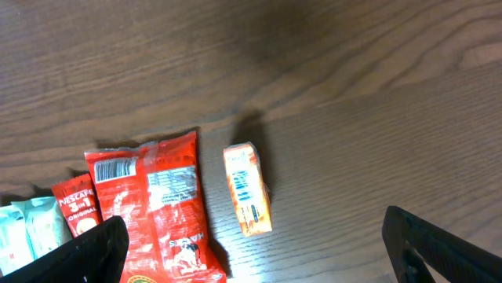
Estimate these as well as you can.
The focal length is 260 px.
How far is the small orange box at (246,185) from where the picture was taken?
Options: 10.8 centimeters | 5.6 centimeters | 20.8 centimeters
20.8 centimeters
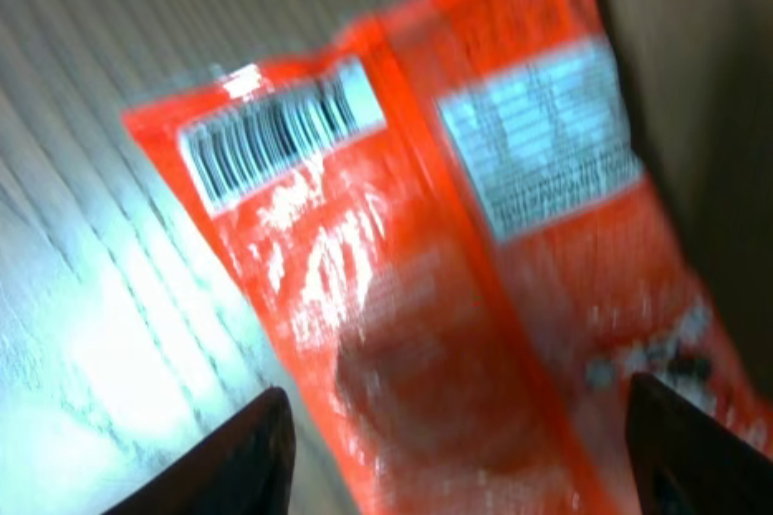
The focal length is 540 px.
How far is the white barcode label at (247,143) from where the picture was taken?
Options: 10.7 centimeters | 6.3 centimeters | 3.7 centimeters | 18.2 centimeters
10.7 centimeters
